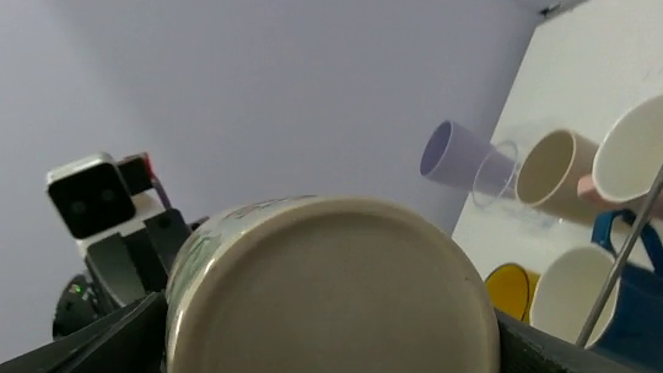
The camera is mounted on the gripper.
The approach-axis offset between the TCP and the mug near (645, 328) is 6.6 centimeters.
The lateral offset of the mug near (645, 328) from the gripper fingertips is 21.3 centimeters to the right.
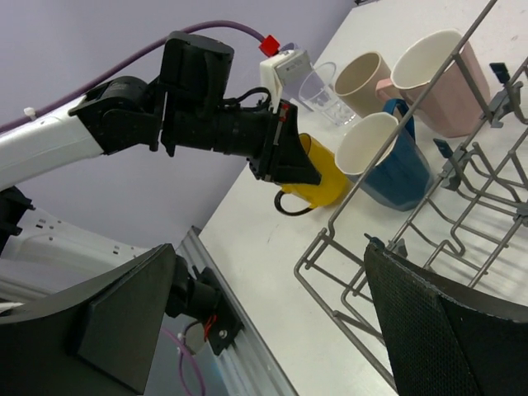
The approach-axis offset between the TCP and the pink cup near (450, 109) is 23.1 centimeters.
The lateral offset of the pink cup near (450, 109) from the gripper fingertips is 20.3 centimeters to the right.
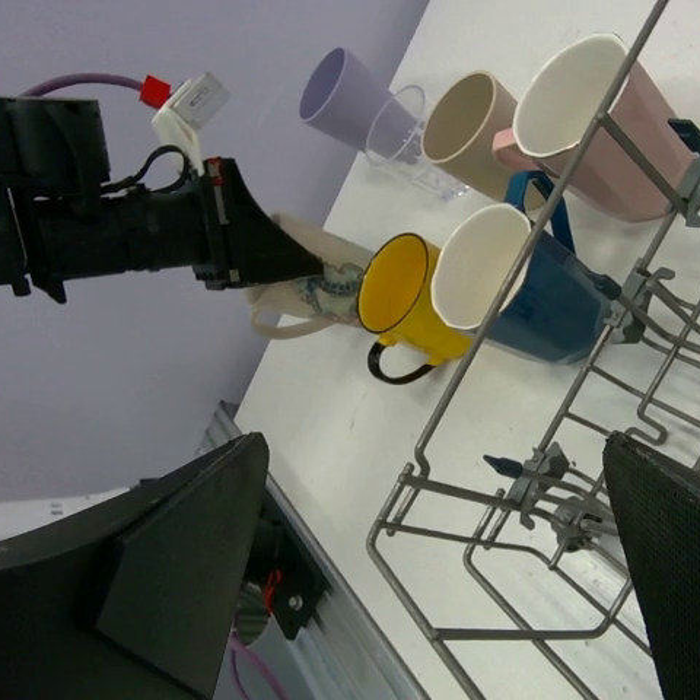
The approach-axis offset between the TCP and the pink cup near (566, 91) is 29.1 centimeters.
The lateral offset of the mug near (407, 258) from the gripper fingertips is 2.4 centimeters to the left.
